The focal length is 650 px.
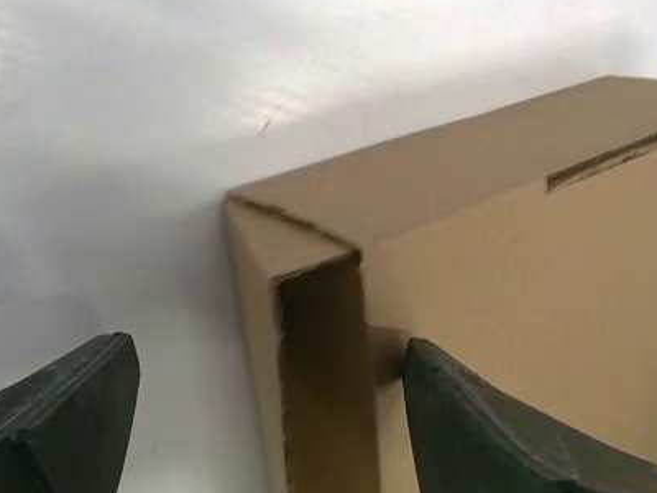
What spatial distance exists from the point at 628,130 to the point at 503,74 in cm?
5.3

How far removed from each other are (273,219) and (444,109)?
0.300 feet

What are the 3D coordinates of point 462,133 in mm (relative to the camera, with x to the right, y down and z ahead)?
(43, -36, 212)

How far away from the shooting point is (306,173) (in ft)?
0.622

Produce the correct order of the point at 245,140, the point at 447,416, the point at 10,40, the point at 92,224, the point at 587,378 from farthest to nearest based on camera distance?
the point at 587,378 → the point at 245,140 → the point at 92,224 → the point at 10,40 → the point at 447,416

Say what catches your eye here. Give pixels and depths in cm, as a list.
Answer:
- box [544, 253]: 17.5 cm

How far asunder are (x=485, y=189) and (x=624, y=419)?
0.123 meters

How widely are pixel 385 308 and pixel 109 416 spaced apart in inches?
2.46

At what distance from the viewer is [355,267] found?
0.138 m

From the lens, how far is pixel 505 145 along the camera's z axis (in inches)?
7.66

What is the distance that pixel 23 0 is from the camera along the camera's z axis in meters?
0.140

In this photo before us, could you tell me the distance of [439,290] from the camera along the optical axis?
153 millimetres

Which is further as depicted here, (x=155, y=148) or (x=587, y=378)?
(x=587, y=378)

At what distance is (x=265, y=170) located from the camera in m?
0.188

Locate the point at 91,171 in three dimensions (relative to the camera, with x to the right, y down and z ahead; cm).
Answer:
(-5.9, -1.9, 15.8)

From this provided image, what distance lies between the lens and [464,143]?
20.1 cm

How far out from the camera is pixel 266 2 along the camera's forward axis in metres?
0.176

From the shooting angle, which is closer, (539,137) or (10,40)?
(10,40)
